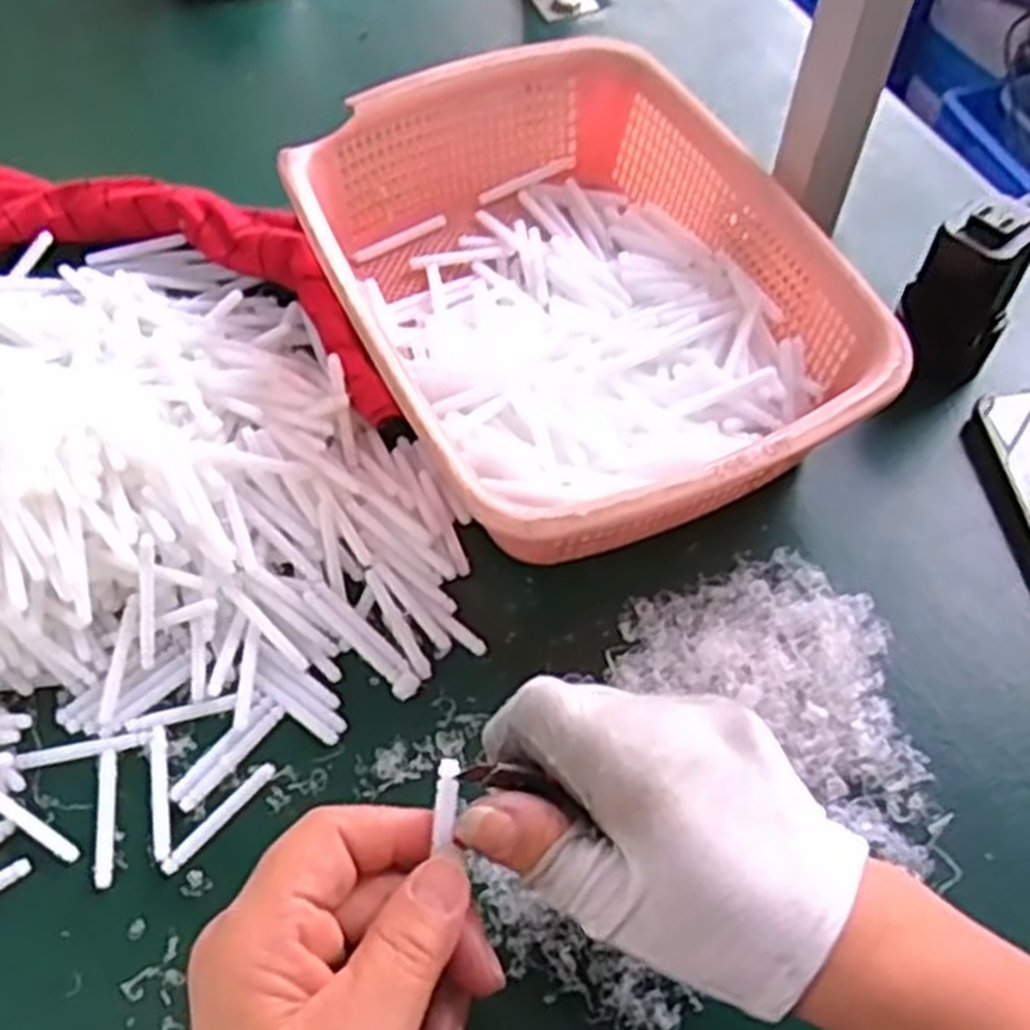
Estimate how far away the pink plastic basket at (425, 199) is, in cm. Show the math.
Edges: (452, 61), (726, 505)
Real size ≈ 26.3 cm
Size in pixels = sqrt((726 - 452)^2 + (505 - 61)^2) = 522 px
Focal length ≈ 990 px
Depth = focal length * real size / size in pixels = 990 * 26.3 / 522 = 49.9 cm
